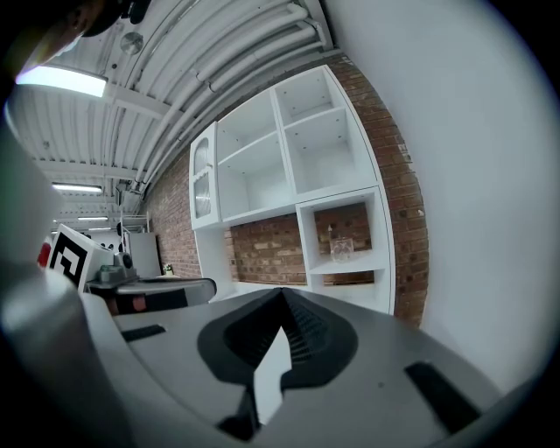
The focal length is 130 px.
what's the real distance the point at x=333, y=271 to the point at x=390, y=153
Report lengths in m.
About 0.706 m
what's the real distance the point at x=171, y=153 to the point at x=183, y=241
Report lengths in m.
About 1.466 m
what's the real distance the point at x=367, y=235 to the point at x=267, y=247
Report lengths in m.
About 0.629 m
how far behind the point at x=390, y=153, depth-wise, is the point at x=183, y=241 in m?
About 0.945 m
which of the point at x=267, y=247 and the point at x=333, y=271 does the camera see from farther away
The point at x=267, y=247
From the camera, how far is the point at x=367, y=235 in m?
About 0.633 m
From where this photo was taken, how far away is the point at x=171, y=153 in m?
About 1.627 m
